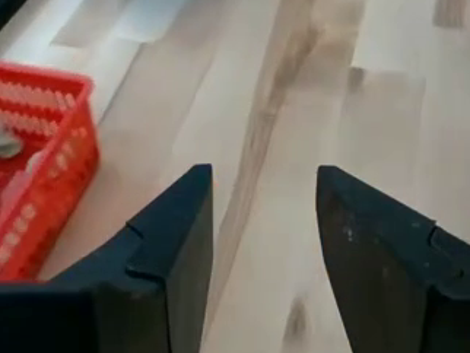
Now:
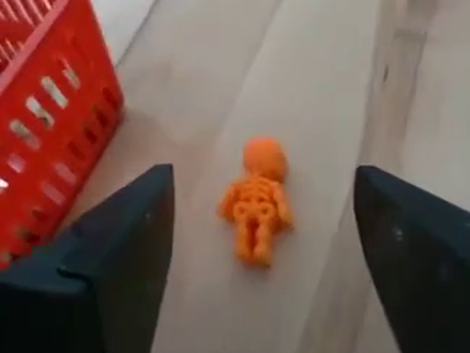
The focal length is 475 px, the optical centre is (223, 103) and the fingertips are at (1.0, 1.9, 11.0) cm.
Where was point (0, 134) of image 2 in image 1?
[44, 177]
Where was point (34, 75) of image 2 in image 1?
[62, 143]
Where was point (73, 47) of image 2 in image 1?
[80, 125]
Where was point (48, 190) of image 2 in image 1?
[57, 212]
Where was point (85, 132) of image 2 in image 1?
[79, 175]
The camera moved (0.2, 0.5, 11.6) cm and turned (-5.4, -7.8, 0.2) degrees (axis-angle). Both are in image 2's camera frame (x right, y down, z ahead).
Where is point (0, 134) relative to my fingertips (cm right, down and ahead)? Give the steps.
In image 1: (44, 177)
Lens distortion: small
Without the rotation = (44, 177) rotated by (5.4, 7.8, -0.2) degrees = (116, 130)
Disparity in x = 116 - 0 = 116 px
Pixels from centre = 116 - 223 = -107 px
Depth = (focal length * move right - pixels from centre * move ahead) / disparity = (475 * 0.2 - (-107) * 11.6) / 116 = (95 - (-1241.2)) / 116 = 1336.2 / 116 = 11.5 cm
Right of the camera = (x - centre x) * depth / focal length = (0 - 223) * 11.5 / 475 = -5.4 cm
Down from the camera = (y - centre y) * depth / focal length = (134 - 103) * 11.5 / 475 = 0.8 cm
From the fingertips = (right, down, depth) - fingertips = (-5.4, 0.8, 11.5) - (1.0, 1.9, 11.0) = (-6.4, -1.1, 0.5) cm
Between the fingers? no
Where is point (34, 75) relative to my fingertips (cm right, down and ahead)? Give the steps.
In image 1: (62, 143)
Lens distortion: small
Without the rotation = (62, 143) rotated by (5.4, 7.8, -0.2) degrees = (132, 98)
Disparity in x = 132 - 34 = 98 px
Pixels from centre = 132 - 223 = -91 px
Depth = (focal length * move right - pixels from centre * move ahead) / disparity = (475 * 0.2 - (-91) * 11.6) / 98 = (95 - (-1055.6)) / 98 = 1150.6 / 98 = 11.7 cm
Right of the camera = (x - centre x) * depth / focal length = (34 - 223) * 11.7 / 475 = -4.7 cm
Down from the camera = (y - centre y) * depth / focal length = (75 - 103) * 11.7 / 475 = -0.7 cm
From the fingertips = (right, down, depth) - fingertips = (-4.7, -0.7, 11.7) - (1.0, 1.9, 11.0) = (-5.7, -2.6, 0.7) cm
Between the fingers? no
